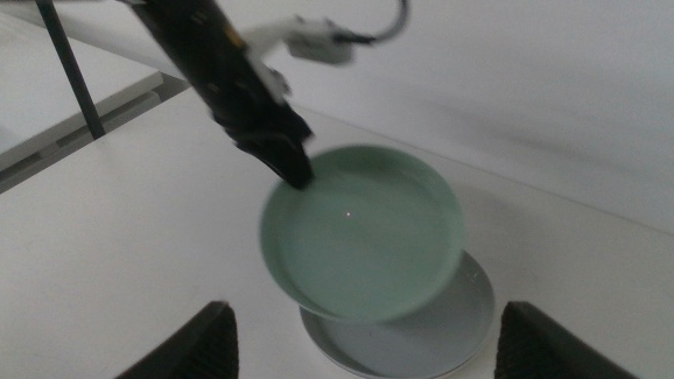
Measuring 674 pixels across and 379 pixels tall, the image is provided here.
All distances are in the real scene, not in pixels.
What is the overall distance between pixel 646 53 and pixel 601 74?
45mm

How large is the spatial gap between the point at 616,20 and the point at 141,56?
32.05 inches

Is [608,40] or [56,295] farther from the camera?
[56,295]

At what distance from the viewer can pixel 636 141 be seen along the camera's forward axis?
54.5cm

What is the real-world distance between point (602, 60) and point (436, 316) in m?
0.301

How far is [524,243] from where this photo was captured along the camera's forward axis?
566mm

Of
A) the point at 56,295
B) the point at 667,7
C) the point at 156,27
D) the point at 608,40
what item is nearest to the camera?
the point at 156,27

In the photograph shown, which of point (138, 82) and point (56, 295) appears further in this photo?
point (138, 82)

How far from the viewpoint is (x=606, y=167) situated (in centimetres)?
58.0

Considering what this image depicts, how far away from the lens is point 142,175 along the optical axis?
69.5 cm

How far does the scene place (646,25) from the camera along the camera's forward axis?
1.588 feet

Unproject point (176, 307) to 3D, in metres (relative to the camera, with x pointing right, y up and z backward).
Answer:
(-0.161, -0.118, -0.532)

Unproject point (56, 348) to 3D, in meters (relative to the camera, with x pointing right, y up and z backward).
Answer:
(-0.268, -0.151, -0.507)

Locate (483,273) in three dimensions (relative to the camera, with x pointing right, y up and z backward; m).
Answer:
(0.145, -0.083, -0.521)

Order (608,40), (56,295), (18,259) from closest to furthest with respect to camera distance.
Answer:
(608,40) → (56,295) → (18,259)

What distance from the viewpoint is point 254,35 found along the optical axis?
0.435 meters

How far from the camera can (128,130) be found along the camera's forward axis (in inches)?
30.62

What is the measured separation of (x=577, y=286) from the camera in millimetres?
520

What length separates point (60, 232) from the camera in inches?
24.73

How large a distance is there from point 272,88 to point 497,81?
294mm

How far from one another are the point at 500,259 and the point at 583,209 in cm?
12.7

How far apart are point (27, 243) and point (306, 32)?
424 millimetres
